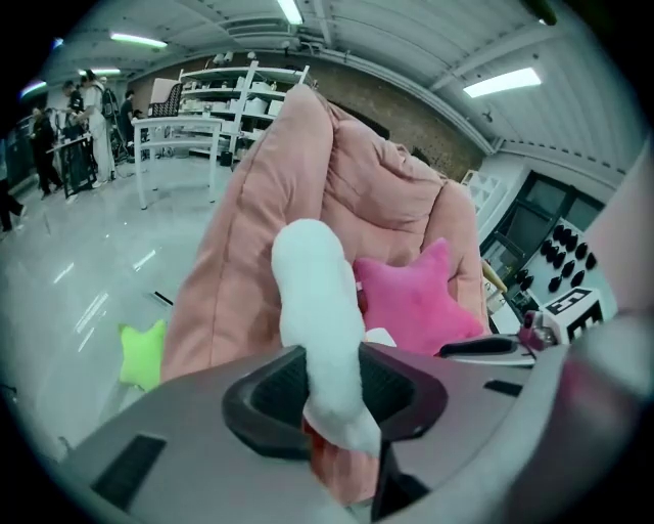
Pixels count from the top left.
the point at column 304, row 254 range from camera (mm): 123
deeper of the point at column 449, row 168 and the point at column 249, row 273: point at column 449, row 168
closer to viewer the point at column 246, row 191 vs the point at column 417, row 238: point at column 246, row 191
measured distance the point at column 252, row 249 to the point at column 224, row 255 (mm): 33
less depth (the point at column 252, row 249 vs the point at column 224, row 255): point at column 224, row 255
